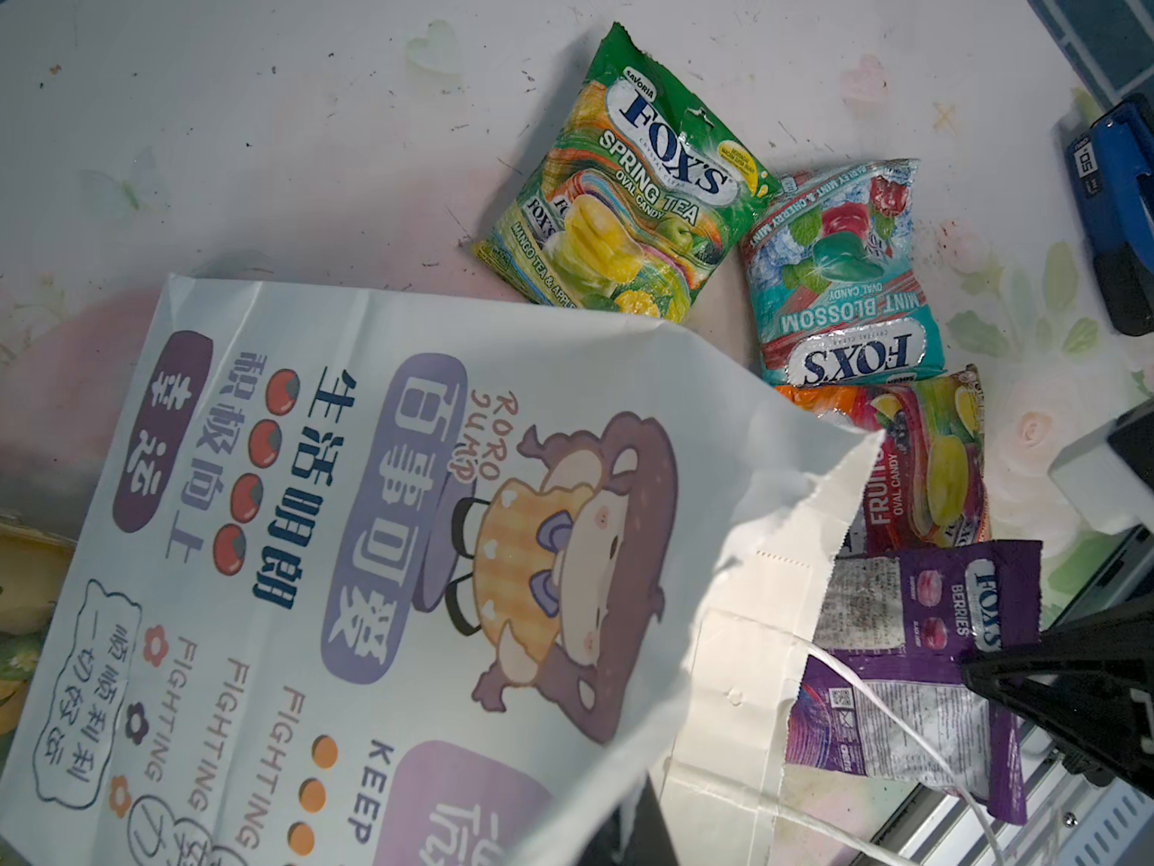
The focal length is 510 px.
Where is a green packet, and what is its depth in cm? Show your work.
Position in the image: (647, 190)
Edge pixels: (554, 146), (715, 266)
Apparent size = sqrt((715 - 554)**2 + (266 - 146)**2) = 201 px
Actual size ~ 11.2 cm
Depth = focal length * actual size / apparent size = 510 * 11.2 / 201 = 28.4 cm
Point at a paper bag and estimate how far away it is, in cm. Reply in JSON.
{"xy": [432, 507], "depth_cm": 13.5}
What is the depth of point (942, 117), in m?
0.382
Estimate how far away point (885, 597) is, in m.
0.266
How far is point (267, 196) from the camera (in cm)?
29.6
